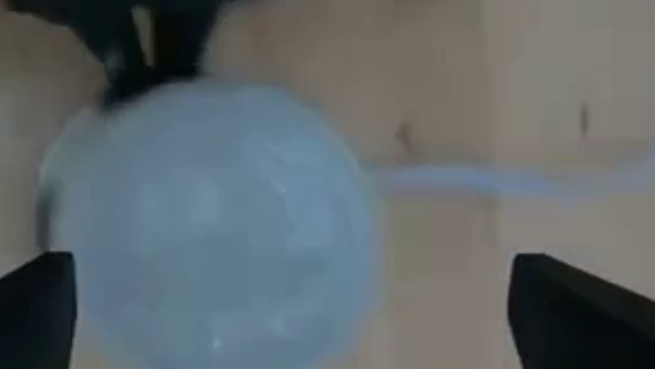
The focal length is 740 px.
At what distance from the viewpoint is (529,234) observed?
291 mm

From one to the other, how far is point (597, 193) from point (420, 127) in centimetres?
7.4

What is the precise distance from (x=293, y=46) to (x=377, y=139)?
0.05m

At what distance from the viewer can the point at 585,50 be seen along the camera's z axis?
295 millimetres

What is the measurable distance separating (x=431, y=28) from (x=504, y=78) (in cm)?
3.4

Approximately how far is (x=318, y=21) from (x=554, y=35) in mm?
91

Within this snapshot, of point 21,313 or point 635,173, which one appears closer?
point 21,313

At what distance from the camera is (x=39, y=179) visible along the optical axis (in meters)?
0.24

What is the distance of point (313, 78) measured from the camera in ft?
0.88

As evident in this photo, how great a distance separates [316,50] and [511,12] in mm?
77

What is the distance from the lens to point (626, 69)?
29.9cm

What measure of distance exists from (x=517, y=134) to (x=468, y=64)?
0.107 feet

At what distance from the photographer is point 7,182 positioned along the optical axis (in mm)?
242

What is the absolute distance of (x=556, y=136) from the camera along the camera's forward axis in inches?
11.53

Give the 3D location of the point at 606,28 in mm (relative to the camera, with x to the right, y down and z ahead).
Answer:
(105, -60, 297)

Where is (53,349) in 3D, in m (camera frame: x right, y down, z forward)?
(-0.035, 0.021, 0.091)

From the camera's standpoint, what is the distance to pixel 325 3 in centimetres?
26.8

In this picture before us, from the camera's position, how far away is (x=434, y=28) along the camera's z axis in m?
0.28

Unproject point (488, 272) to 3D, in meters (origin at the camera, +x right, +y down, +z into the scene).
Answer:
(0.058, 0.033, 0.288)
